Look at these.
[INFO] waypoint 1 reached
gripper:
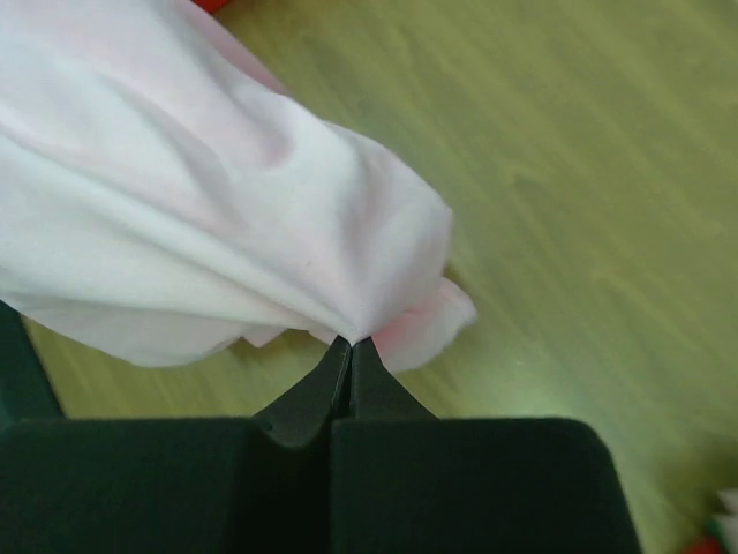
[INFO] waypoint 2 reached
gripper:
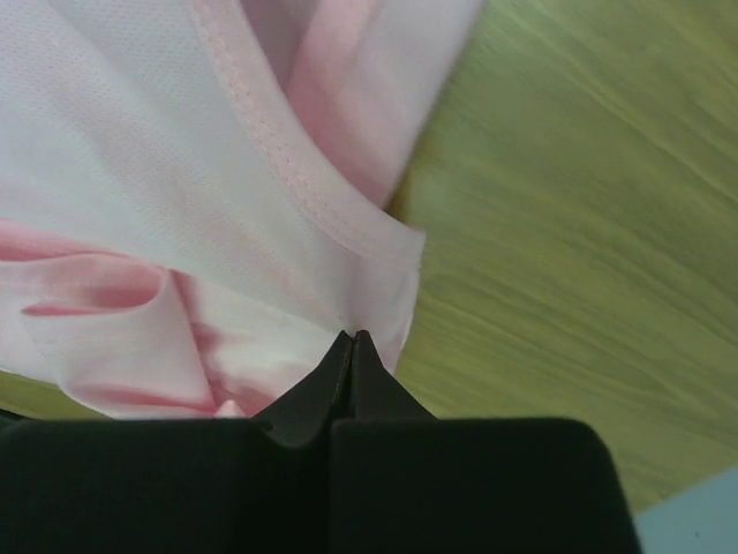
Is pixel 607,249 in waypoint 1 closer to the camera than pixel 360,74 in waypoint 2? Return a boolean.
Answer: False
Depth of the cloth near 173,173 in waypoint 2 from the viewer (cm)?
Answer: 13.9
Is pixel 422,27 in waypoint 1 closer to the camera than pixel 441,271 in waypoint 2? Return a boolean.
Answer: False
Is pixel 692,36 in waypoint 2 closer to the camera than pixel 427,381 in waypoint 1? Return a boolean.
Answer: True
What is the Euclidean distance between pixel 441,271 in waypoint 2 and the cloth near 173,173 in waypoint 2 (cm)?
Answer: 10.8
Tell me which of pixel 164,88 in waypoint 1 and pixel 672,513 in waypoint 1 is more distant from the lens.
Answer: pixel 672,513 in waypoint 1
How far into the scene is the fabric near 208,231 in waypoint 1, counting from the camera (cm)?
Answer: 16.9
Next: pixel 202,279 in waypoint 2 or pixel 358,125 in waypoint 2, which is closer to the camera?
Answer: pixel 358,125 in waypoint 2
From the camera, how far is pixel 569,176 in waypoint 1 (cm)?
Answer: 37.3
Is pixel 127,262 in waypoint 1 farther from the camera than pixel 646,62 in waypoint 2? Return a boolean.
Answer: True
